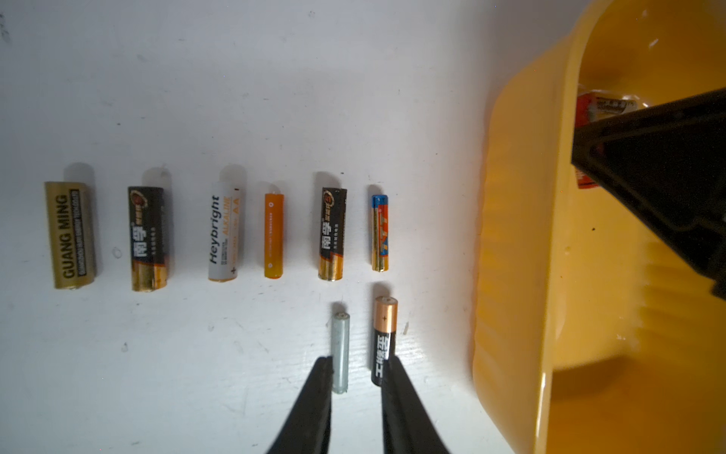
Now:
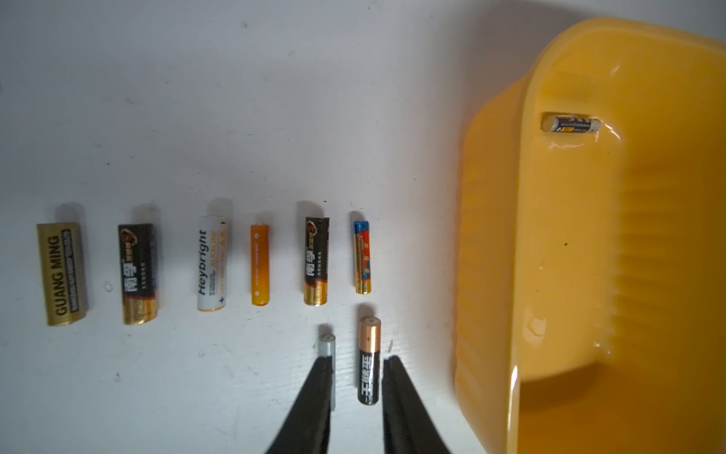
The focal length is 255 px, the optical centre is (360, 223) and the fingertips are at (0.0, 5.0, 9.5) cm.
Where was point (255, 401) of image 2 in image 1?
[265, 379]
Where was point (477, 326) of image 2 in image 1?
[502, 308]
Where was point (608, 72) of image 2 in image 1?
[647, 45]
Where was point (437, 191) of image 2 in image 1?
[460, 168]
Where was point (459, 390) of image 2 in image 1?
[478, 377]
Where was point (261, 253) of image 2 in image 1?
[275, 223]
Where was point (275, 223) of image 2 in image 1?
[290, 193]
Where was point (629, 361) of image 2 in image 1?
[657, 355]
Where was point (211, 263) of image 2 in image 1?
[224, 231]
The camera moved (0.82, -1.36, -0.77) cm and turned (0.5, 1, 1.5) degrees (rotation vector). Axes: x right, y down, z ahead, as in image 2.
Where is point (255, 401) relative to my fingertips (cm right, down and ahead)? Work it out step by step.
Match in image 1: (265, 379)
Lens distortion: small
Corrected for the turn = (265, 379) rotated by (-0.5, -1, -1.5) degrees = (264, 386)
Shift in y = 386 − 401 = -15 px
Pixels from centre = 386 − 223 = 163 px
Depth = (focal length × move down − pixels from centre × move ahead) / shift = (255 × (-1.36) − 163 × (-0.77)) / (-15) = (-346.8 − (-125.51)) / (-15) = -221.29 / (-15) = 14.8 cm
Right of the camera ≈ -6.1 cm
Down from the camera ≈ 9.8 cm
Offset = (right, down, depth) − fingertips = (-6.1, 9.8, 14.8) − (0.0, 5.0, 9.5) = (-6.1, 4.8, 5.3) cm
Between the fingers? no
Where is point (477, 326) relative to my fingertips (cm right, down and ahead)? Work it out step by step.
Match in image 1: (502, 308)
Lens distortion: small
Corrected for the turn = (502, 308) rotated by (-0.5, -1, -1.5) degrees = (499, 306)
Shift in x = 499 − 477 = 22 px
Pixels from centre = 499 − 360 = 139 px
Depth = (focal length × move right − pixels from centre × move ahead) / shift = (255 × 0.82 − 139 × (-0.77)) / 22 = (209.1 − (-107.03)) / 22 = 316.13 / 22 = 14.4 cm
Right of the camera ≈ 6.7 cm
Down from the camera ≈ 5.5 cm
Offset = (right, down, depth) − fingertips = (6.7, 5.5, 14.4) − (0.0, 5.0, 9.5) = (6.7, 0.5, 4.9) cm
Between the fingers? no
